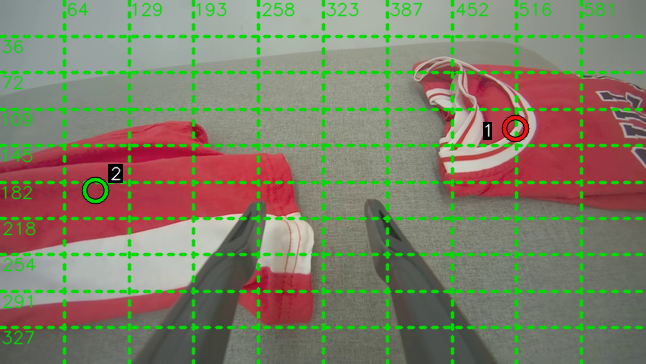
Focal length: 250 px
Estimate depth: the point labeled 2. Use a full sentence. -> Looking through the camera, the point labeled 2 is about 14.8 centimeters away.
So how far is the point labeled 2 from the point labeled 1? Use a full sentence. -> The estimated distance from the point labeled 1 to the point labeled 2 is 28.8 centimeters.
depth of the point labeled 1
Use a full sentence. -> The z-distance from the camera to the point labeled 1 is 17.6 centimeters.
